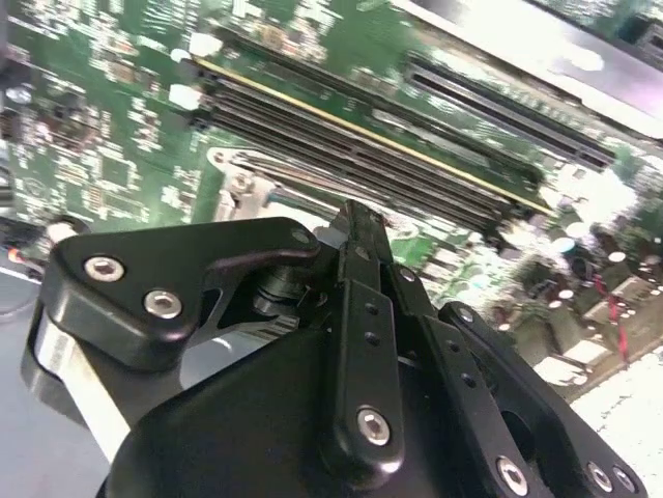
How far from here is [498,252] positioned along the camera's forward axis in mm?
184

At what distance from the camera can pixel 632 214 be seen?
18.6cm

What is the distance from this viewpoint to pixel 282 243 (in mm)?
105

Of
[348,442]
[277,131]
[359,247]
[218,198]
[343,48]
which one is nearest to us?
[348,442]

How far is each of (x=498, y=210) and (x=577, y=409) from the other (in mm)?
118

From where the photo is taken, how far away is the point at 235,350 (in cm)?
25.4

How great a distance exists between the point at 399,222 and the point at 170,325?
14.6cm

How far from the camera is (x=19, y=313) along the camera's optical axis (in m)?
0.225

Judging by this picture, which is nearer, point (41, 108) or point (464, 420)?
point (464, 420)

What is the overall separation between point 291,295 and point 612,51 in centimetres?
9.1

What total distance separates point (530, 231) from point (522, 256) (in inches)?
1.33

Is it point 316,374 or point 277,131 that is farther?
point 277,131

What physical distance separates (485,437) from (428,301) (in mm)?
51

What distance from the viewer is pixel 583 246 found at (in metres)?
0.199

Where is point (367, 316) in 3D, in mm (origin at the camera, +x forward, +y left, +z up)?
(88, -8, -15)

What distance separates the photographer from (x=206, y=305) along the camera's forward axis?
9.3cm

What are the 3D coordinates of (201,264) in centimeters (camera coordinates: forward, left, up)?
(8.4, 2.6, -0.4)

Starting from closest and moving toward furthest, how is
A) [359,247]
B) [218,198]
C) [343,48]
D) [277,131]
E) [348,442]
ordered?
1. [348,442]
2. [359,247]
3. [343,48]
4. [277,131]
5. [218,198]

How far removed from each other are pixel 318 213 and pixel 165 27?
97mm

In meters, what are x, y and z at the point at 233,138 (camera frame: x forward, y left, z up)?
(0.182, 0.043, 0.048)

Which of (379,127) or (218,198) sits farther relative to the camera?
(218,198)

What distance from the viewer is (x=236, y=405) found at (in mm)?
64

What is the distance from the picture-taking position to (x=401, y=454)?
0.200ft
